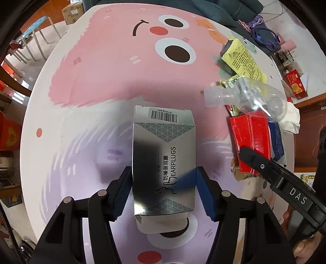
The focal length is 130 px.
Operator: Work out how far the silver earplug box located at (163, 160) is from the camera's viewpoint. Roughly is fine. Write numbers in words.
Robot: eleven centimetres
Operator: Work out how far the round table located at (85, 67) is from the camera's viewpoint. Roughly is fine. Write numbers in words.
Robot: twelve centimetres
Operator: Work out how far pixel (123, 67) is from the camera's viewpoint. Roughly is fine. Write numbers in words.
Robot: thirteen centimetres
Operator: Work out how far pixel (201, 178) is from the camera's viewpoint. Roughly is fine. Write numbers in words.
Robot: nine centimetres
Operator: Work out how far pixel (157, 70) is from the camera's viewpoint. Roughly is fine. Write numbers in words.
Robot: fourteen centimetres
